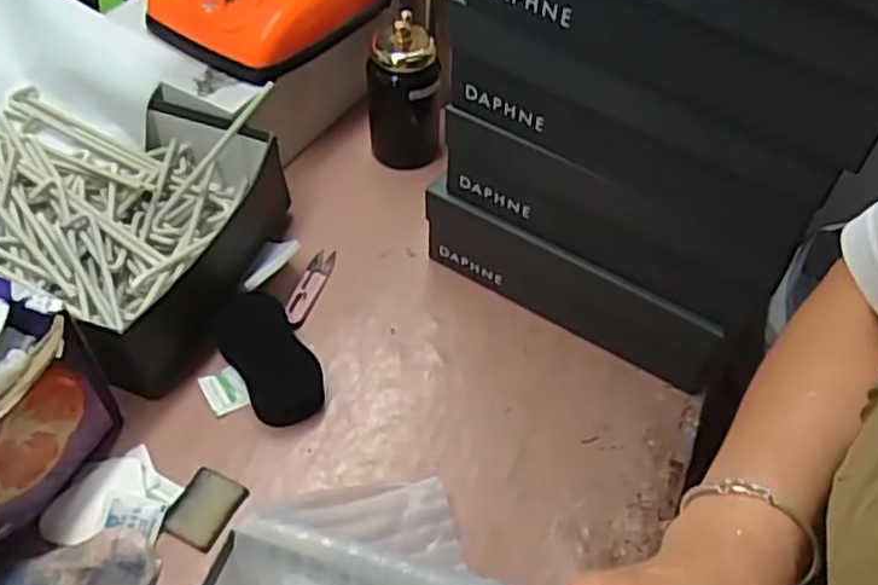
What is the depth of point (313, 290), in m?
0.774
